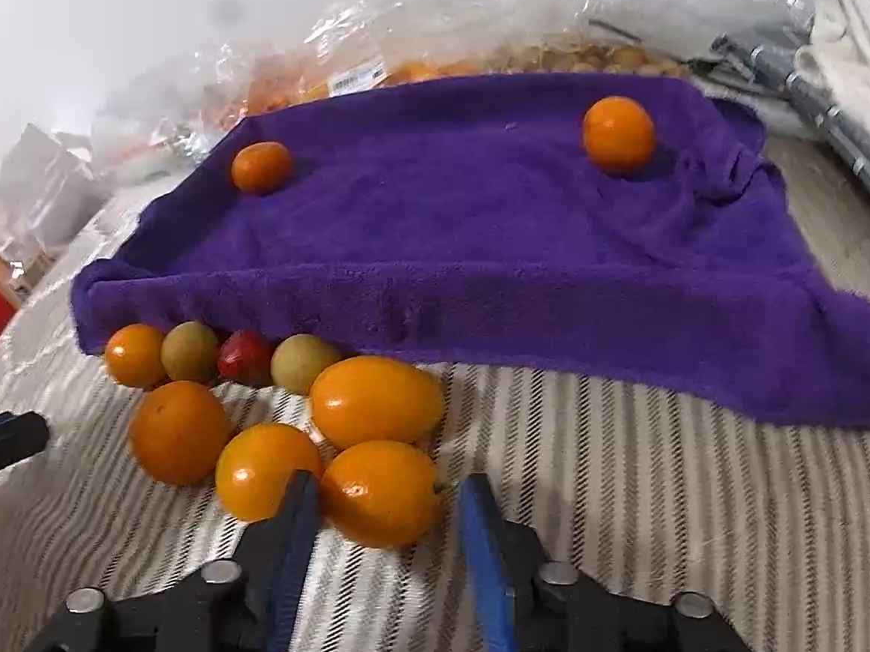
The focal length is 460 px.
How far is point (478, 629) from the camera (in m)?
0.108
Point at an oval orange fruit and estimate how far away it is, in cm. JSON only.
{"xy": [382, 498], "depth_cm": 10.4}
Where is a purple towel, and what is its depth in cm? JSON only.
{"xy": [445, 221], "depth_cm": 21.5}
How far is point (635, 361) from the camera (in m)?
0.135
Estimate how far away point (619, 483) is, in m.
0.122
